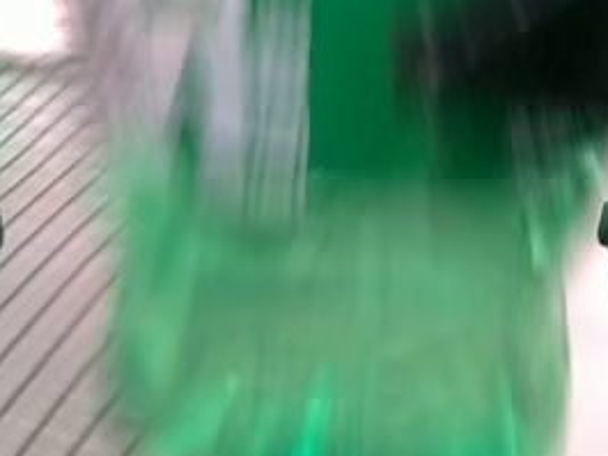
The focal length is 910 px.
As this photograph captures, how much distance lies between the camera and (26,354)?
0.859 ft

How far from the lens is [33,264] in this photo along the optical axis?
295 millimetres

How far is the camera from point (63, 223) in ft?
1.026

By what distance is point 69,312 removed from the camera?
0.908 feet
